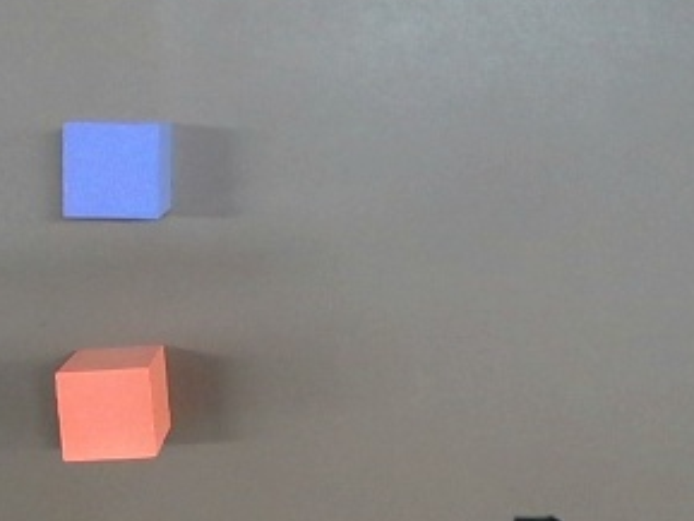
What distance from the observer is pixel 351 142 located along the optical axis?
0.639 m

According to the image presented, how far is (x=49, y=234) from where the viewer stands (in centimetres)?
64.4

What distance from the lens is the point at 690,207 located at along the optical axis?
652 mm

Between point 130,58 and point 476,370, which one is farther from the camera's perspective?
point 476,370

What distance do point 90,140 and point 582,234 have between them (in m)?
0.339

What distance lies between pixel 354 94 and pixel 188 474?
29.6cm

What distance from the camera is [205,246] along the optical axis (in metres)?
0.649

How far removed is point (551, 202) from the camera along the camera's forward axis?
649 millimetres

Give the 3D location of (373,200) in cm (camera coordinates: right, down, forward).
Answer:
(1.8, -4.2, 64.6)

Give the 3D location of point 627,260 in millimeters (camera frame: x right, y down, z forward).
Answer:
(195, -1, 658)

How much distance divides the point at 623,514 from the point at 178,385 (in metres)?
0.332

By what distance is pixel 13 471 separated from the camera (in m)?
0.674

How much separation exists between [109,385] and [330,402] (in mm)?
159

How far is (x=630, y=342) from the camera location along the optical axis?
66.8cm

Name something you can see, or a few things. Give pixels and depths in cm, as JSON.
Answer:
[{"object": "purple block", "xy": [111, 169], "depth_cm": 57.9}, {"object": "orange block", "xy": [111, 404], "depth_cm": 60.2}]

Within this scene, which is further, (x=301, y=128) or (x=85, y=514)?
(x=85, y=514)

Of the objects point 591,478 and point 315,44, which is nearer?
point 315,44

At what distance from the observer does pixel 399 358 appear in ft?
2.186
